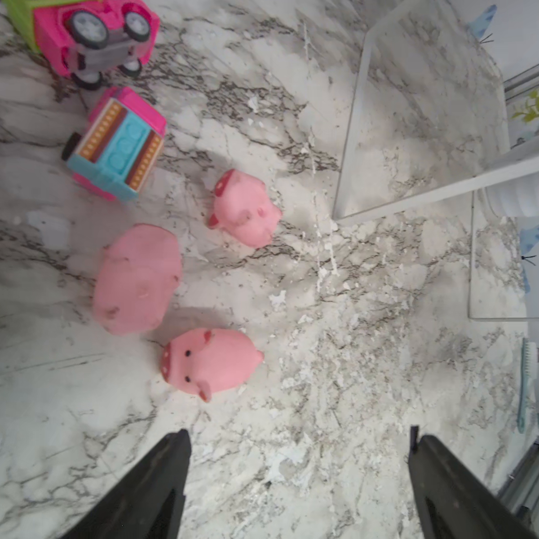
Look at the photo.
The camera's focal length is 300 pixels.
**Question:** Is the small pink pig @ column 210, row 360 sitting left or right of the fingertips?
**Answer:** Left.

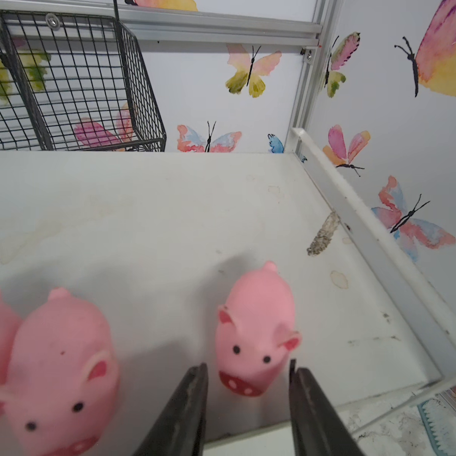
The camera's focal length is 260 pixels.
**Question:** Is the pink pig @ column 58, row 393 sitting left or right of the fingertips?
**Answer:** Left.

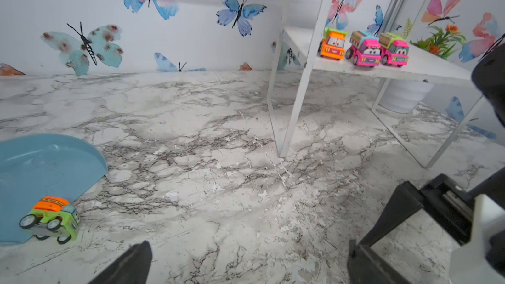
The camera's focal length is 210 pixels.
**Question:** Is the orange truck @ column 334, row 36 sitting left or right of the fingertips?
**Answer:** Right.

